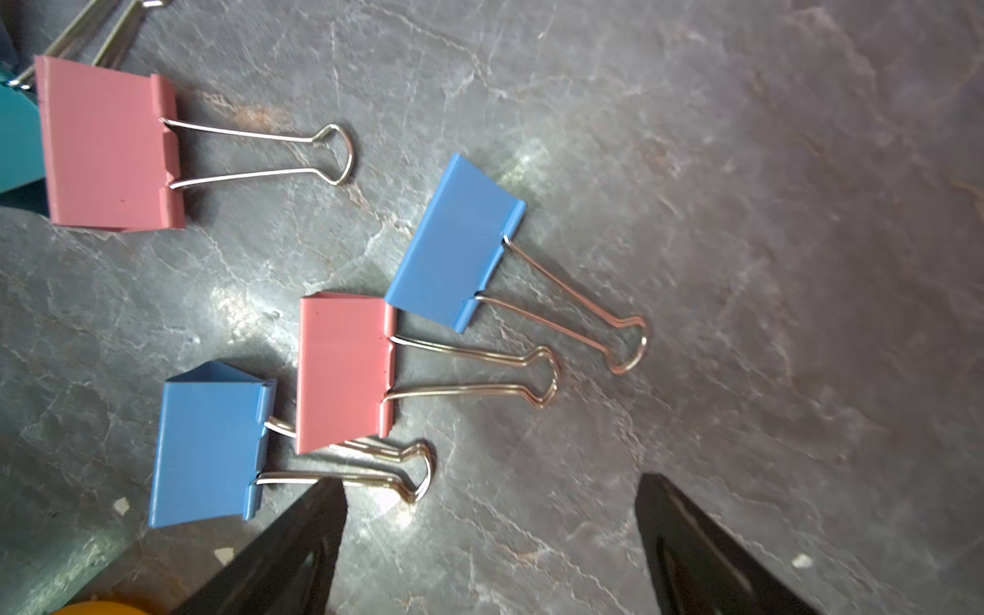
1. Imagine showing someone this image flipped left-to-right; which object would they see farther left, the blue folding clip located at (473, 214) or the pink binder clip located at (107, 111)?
The blue folding clip
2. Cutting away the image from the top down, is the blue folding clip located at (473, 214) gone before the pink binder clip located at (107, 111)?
No
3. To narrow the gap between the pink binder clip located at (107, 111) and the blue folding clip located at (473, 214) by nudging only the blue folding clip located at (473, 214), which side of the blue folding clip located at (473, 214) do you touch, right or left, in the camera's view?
Right
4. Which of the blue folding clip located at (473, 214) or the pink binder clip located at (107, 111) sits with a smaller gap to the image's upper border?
The pink binder clip
